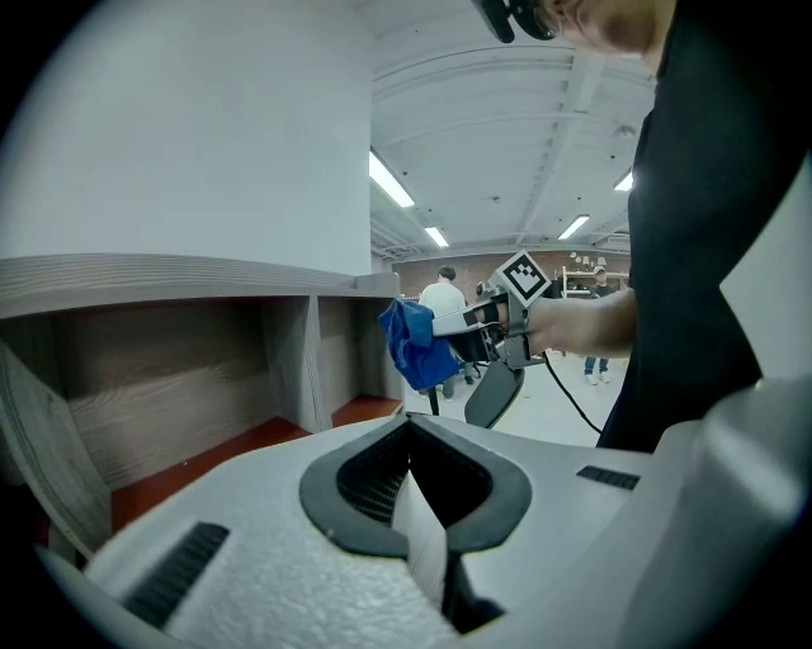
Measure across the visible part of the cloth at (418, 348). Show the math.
Physical span ≈ 13.2 cm
Edges: (393, 300), (437, 384)
Span in pixels = √((437 - 393)² + (384 - 300)²) = 95 px
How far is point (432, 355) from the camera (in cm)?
25.9
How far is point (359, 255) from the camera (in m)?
0.536
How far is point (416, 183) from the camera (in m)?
2.371
